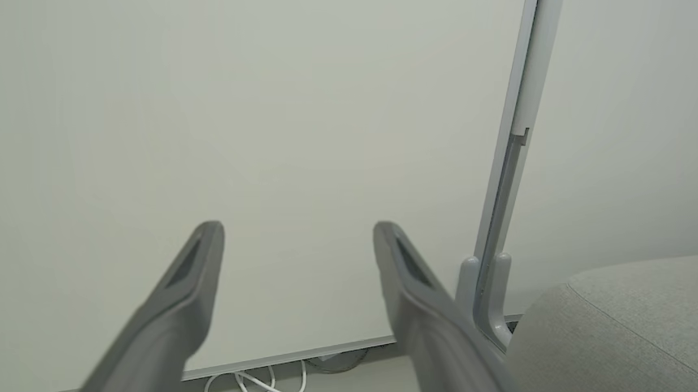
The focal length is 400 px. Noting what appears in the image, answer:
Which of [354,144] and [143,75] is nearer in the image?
[143,75]

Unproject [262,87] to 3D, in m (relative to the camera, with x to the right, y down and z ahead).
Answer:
(-0.125, -0.158, 0.570)

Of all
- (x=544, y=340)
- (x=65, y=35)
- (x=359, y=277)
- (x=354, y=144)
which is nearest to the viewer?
(x=65, y=35)

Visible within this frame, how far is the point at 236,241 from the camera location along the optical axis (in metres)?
0.628

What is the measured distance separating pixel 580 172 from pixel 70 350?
1004 millimetres

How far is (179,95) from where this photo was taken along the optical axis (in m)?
0.531

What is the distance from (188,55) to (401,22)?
1.041ft

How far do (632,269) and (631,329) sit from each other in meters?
0.148

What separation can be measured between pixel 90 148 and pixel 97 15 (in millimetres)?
172

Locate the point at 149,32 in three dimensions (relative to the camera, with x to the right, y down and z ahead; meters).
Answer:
(-0.258, -0.212, 0.494)

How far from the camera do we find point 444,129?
70.9 centimetres

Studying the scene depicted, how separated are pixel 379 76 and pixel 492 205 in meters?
0.358

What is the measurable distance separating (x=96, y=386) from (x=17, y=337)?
70.1 cm

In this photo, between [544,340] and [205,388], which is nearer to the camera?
[544,340]

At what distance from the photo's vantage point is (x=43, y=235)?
1.701 feet

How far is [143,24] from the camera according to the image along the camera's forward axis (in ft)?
1.604

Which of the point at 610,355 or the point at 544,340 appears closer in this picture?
the point at 610,355

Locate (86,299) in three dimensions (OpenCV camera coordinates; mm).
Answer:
(-402, 160, 569)

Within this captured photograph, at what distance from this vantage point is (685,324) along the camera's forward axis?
0.456 metres

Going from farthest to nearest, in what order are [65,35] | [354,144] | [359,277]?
[359,277] > [354,144] > [65,35]

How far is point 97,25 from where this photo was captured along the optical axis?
18.49 inches

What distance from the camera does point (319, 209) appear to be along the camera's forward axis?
2.197 feet

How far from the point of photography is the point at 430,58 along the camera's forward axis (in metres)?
0.655
